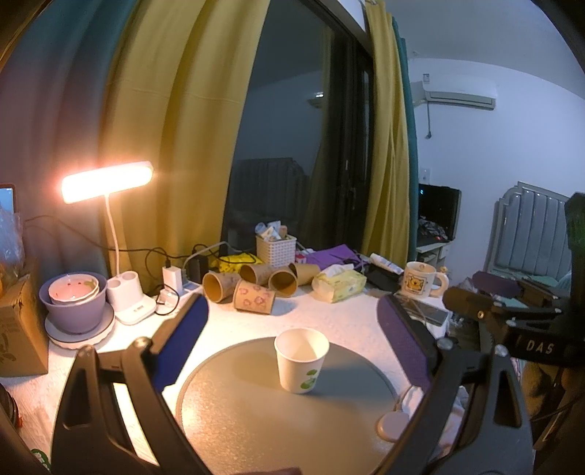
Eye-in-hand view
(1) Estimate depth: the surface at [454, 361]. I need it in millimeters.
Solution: 59 mm
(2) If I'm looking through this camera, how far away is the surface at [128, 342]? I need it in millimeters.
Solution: 299 mm
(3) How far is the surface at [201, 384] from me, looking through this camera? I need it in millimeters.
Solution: 259 mm
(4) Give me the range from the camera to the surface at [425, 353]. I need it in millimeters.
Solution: 70 mm
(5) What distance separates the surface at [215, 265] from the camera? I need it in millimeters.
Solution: 610 mm
